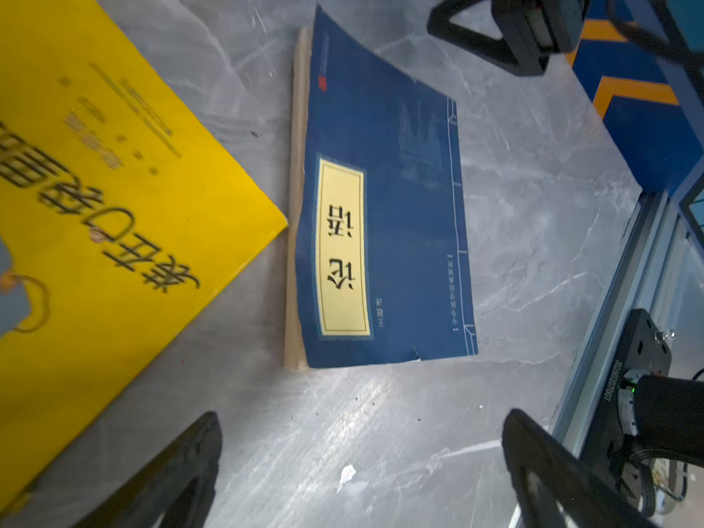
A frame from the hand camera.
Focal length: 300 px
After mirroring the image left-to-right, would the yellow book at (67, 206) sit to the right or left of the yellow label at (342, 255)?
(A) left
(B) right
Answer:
(B) right
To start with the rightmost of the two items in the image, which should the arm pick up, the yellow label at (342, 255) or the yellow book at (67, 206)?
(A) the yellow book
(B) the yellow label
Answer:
(B) the yellow label
